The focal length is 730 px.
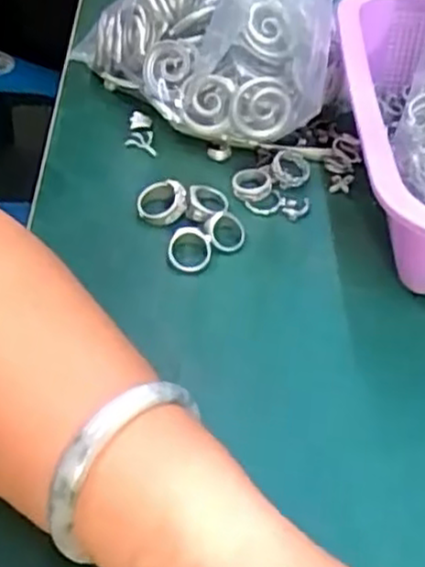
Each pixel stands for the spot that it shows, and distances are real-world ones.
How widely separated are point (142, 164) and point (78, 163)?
0.039 m

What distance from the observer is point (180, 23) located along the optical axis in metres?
0.438

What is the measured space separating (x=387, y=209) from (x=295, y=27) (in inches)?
6.33

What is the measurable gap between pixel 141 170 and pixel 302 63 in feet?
0.378

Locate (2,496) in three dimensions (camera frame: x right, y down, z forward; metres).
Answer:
(-0.080, 0.080, 0.288)

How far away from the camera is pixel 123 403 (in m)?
0.259

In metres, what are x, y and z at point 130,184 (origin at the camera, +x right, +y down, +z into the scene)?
(-0.049, -0.059, 0.428)

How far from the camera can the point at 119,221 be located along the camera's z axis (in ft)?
1.343

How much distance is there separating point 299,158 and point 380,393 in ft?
0.535

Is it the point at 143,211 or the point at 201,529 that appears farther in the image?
the point at 143,211

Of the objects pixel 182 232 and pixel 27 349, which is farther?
pixel 182 232

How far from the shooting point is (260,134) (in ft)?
1.432

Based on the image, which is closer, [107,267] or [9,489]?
[9,489]

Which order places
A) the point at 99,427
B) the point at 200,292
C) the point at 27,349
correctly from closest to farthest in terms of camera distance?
the point at 99,427, the point at 27,349, the point at 200,292

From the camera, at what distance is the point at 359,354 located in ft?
1.191

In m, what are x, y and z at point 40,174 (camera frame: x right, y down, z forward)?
(-0.103, -0.066, 0.435)

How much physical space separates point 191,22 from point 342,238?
0.162 meters

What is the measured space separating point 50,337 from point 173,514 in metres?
0.085

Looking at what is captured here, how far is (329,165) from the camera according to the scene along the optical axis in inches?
17.75

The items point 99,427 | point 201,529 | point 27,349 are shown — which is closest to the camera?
point 201,529

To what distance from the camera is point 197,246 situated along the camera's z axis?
15.59 inches

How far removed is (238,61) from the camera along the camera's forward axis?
433mm

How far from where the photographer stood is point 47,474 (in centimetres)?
27.3
